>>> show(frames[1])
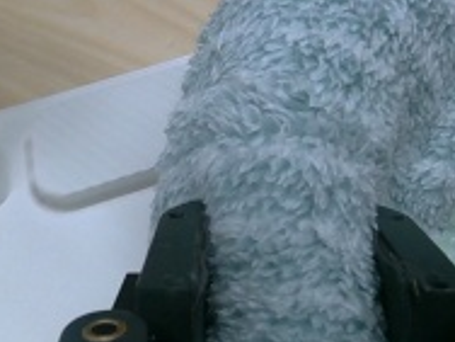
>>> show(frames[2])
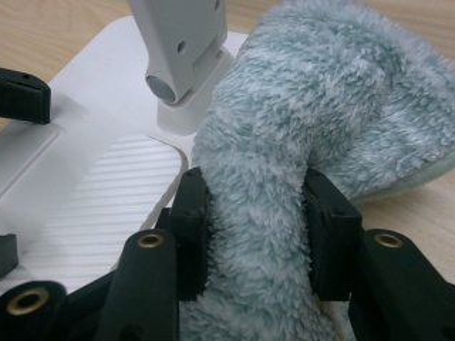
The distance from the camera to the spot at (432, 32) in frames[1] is 10.0 cm.
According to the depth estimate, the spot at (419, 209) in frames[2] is 11.7 cm from the camera.
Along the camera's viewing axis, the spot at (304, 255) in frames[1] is 7.4 cm out.
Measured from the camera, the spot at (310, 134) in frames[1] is 8.6 cm away.
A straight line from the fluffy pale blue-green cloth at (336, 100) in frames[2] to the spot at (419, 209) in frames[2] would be 6.8 cm long.
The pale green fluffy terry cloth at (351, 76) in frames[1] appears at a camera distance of 9.1 cm.
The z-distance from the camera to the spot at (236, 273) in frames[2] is 6.7 cm.
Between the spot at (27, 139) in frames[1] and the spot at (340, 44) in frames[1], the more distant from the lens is the spot at (27, 139) in frames[1].
